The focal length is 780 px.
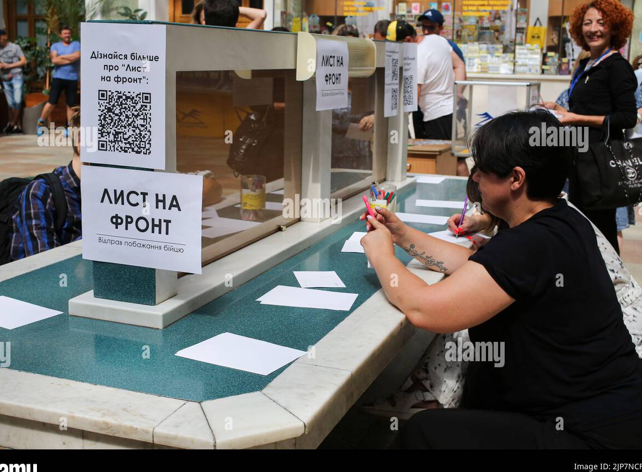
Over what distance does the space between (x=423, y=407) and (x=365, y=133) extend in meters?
1.87

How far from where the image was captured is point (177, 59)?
2036 millimetres

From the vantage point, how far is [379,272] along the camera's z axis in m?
2.36

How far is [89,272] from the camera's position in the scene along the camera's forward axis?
2638mm

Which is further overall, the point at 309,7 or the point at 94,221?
the point at 309,7

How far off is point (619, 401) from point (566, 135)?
73 cm

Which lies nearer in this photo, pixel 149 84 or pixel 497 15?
pixel 149 84

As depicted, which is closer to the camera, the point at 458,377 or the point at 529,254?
the point at 529,254

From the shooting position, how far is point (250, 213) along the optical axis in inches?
118

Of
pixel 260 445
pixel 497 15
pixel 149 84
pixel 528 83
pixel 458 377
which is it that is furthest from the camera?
pixel 497 15

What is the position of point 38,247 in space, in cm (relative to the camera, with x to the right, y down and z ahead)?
(-122, 5, 333)

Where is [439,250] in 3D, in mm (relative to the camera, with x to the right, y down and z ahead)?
(412, 51, 2690)

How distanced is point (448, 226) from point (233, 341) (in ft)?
5.05

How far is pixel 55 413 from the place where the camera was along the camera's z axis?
166cm

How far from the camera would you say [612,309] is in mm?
2133

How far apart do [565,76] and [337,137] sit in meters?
10.3

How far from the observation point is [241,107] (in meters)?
2.76

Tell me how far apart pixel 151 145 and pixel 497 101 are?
4766 mm

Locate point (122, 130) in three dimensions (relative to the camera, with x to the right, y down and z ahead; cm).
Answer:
(-53, -28, 205)

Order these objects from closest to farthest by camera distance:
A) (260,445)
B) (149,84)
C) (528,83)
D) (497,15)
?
(260,445) < (149,84) < (528,83) < (497,15)

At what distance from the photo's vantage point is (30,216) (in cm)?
336

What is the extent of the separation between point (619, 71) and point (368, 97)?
150cm
